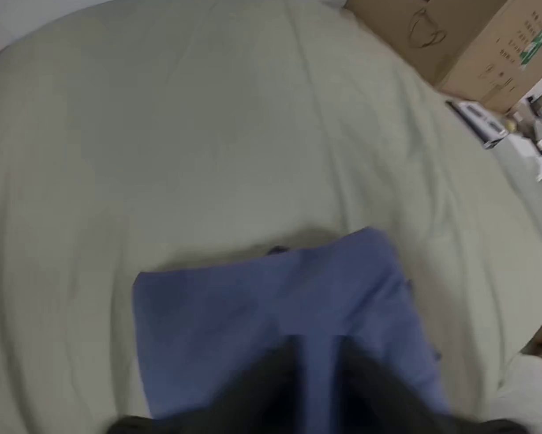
Query: the camera and the spot at (x=501, y=238) more than 72 cm apart? Return JSON.
Result: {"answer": false}
Query: What's the distance from my viewpoint to the spot at (x=453, y=81)? (in centimeters) Return JSON.
Result: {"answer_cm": 49.1}
Query: The spot at (x=261, y=183) is how far from the camera? (in centimeters) Return JSON.
Result: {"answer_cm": 25.8}
Query: distance camera the spot at (x=480, y=386)
(in centimeters) Return JSON.
Result: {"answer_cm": 17.6}
Query: At what distance from the camera does the spot at (x=166, y=349) appear? (in centimeters) Return JSON.
Result: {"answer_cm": 16.5}
Query: How far is the spot at (x=480, y=386) away from the spot at (x=261, y=183)? (in centimeters) Return JSON.
Result: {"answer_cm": 35.3}
